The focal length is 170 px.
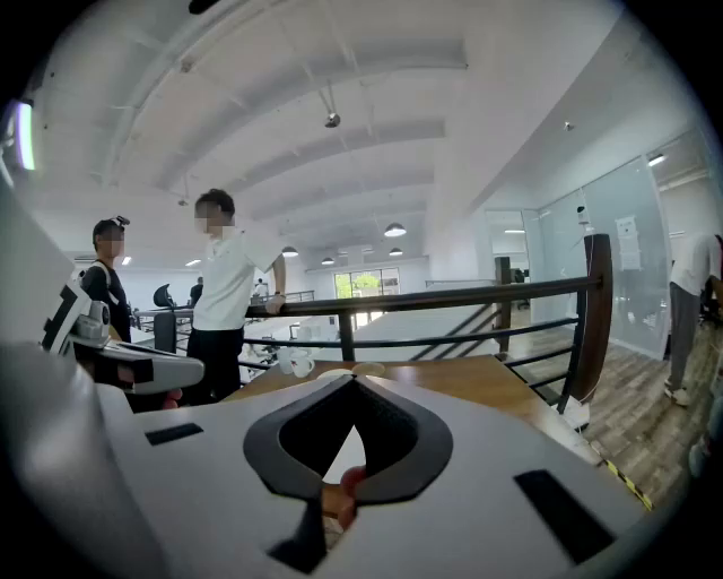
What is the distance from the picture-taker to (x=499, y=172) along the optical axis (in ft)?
4.212

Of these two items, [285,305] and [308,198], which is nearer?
[285,305]

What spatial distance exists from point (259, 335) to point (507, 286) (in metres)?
4.434

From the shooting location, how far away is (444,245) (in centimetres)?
357.1

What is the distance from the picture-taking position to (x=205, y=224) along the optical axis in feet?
2.383

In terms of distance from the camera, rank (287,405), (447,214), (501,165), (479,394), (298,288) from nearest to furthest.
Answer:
1. (287,405)
2. (479,394)
3. (501,165)
4. (447,214)
5. (298,288)

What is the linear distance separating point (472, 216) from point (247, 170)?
13.453 feet

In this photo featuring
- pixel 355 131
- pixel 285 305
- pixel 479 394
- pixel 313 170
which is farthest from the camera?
pixel 313 170

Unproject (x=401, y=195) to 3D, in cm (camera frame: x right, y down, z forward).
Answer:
(95.4, -212.6, 353.3)

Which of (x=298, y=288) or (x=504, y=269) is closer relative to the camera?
(x=504, y=269)

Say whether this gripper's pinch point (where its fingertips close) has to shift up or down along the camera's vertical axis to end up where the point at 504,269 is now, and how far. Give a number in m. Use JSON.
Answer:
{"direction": "up", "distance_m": 0.289}

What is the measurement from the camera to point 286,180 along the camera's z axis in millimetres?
2783

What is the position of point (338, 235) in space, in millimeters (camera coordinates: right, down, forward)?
(-613, -1554, 4846)

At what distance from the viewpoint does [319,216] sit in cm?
403.1

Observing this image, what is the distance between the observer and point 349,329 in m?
0.817

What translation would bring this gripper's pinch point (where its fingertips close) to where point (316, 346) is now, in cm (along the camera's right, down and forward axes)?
(-21.3, 24.5, 74.2)

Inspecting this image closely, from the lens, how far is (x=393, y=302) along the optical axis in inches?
29.34

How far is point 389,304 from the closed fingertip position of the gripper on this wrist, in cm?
65.7

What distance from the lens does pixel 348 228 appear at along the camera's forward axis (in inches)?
182.63

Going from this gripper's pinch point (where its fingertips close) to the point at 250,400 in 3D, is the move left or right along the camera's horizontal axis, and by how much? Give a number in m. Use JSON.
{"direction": "left", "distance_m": 0.042}

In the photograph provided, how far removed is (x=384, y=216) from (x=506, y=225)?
110.86 inches

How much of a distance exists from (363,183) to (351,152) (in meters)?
0.795

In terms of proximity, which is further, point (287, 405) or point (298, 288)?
point (298, 288)

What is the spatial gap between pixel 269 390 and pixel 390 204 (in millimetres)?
4208

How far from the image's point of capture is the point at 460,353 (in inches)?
73.67

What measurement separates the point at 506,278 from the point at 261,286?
507.7 centimetres

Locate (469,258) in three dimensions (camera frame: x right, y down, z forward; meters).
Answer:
(2.046, -0.571, 2.845)
